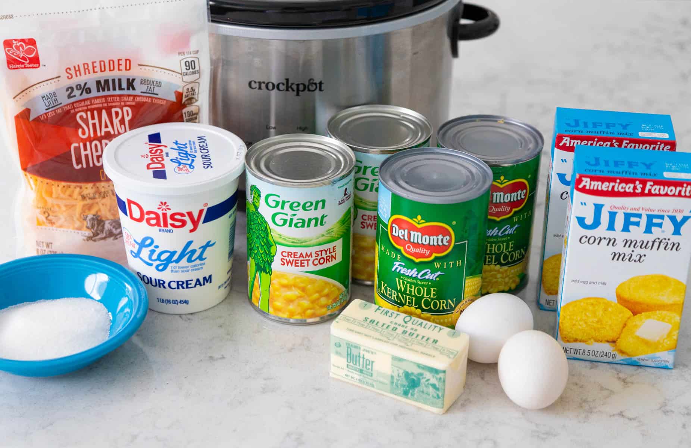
The silver can lid at x=436, y=176 closer than 500 millimeters to the lens?
=> No
Distance between the jiffy corn muffin mix box at x=564, y=164 and the white sour cream lid at x=175, y=158 please
=> Approximately 270 millimeters
Estimate depth: the daisy light sour cream tub at x=177, y=210.
=> Approximately 851 millimeters
What depth does the camera see the green giant can at x=299, y=227 at?
=> Approximately 847 millimeters
What's the spatial distance between the daisy light sour cream tub at x=177, y=210 and the silver can lid at x=436, y=176?
=> Approximately 178 millimeters
How far is the stick of butter at x=399, y=355 from me, looking through this camera?
=> Approximately 802 millimeters
Estimate depth: the white sour cream lid at x=175, y=158.
=> Approximately 875 millimeters
Quick one: depth of the jiffy corn muffin mix box at x=564, y=164?
=> Approximately 857 millimeters
